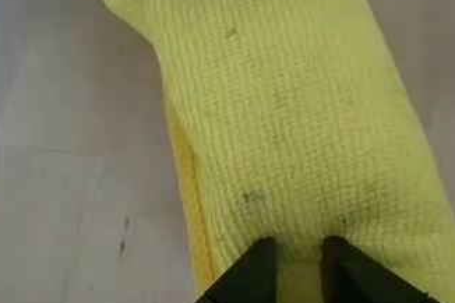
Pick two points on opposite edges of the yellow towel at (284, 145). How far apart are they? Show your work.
Real size ≈ 5.7 cm
Endpoints: (181, 189), (407, 95)
Apparent size = √((407 - 181)² + (189 - 95)²) = 245 px
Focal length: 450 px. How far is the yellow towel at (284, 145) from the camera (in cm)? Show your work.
Depth = focal length × real size / apparent size = 450 × 5.7 / 245 = 10.5 cm
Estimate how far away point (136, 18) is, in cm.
12.7
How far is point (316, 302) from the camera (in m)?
0.095
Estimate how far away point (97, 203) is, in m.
0.131
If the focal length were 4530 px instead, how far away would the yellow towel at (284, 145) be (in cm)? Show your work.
Depth = focal length × real size / apparent size = 4530 × 5.7 / 245 = 105.4 cm
